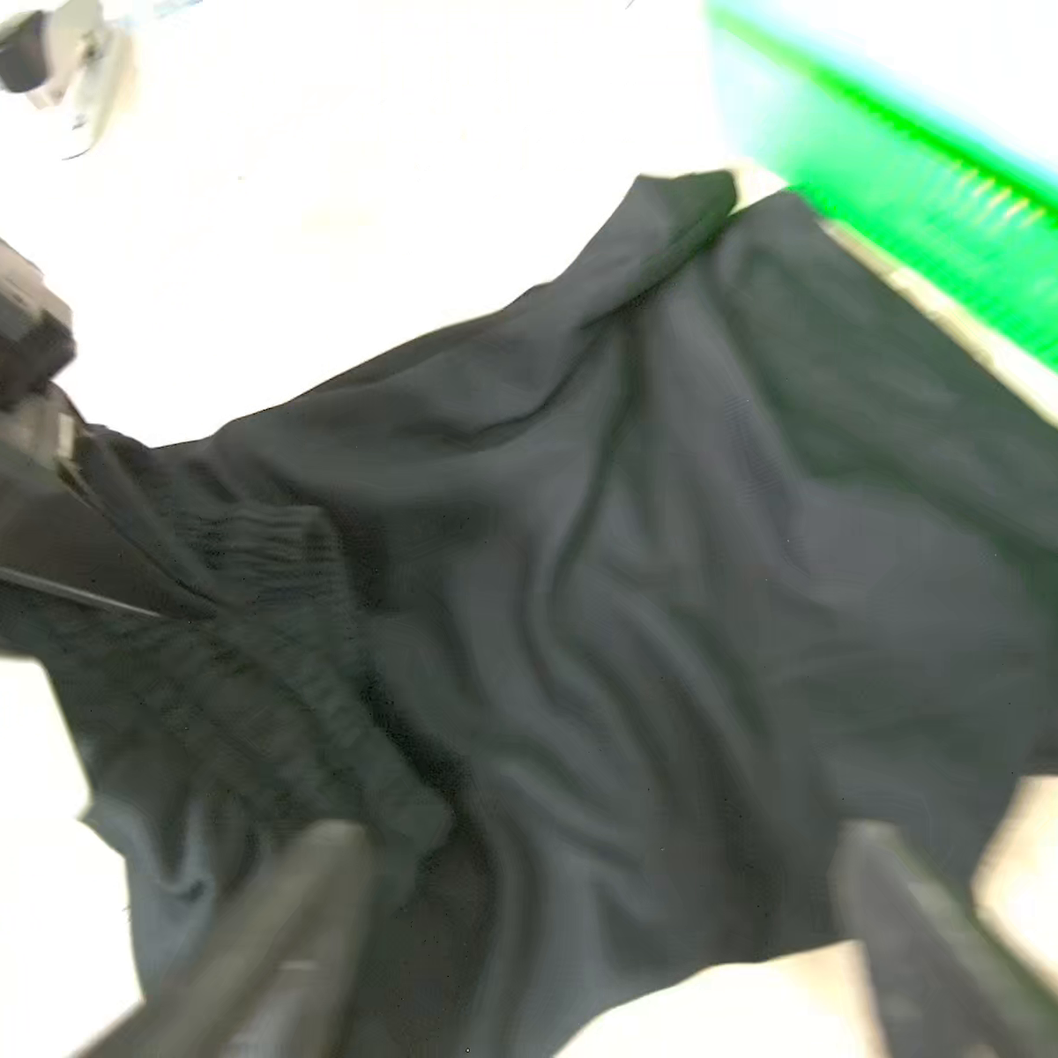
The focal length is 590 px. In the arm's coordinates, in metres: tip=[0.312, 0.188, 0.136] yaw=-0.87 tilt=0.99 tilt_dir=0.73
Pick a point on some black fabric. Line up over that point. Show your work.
Black fabric: pixel (749, 589)
Going straight down, the gripper lands at: (619, 880)
Error right in the picture ≈ 0.052 m
Error up in the picture ≈ 0.092 m
Picture right, in the arm's axes = (cos(yaw), sin(yaw)) = (cos(-0.87), sin(-0.87)) = (0.645, -0.764)
Picture up, in the arm's axes = (-sin(yaw), cos(yaw)) = (0.764, 0.645)
Move = error right * picture right + error up * picture up = 0.052 * (0.645, -0.764) + 0.092 * (0.764, 0.645) = (0.104, 0.020) m
Goal = tip + move = (0.312, 0.188) + (0.104, 0.020) = (0.416, 0.208) m
Distance to move = sqrt(0.104^2 + 0.020^2) = 0.106 m
Lined up before the move (within 0.02 m)? 0.106 >= 0.02, so no
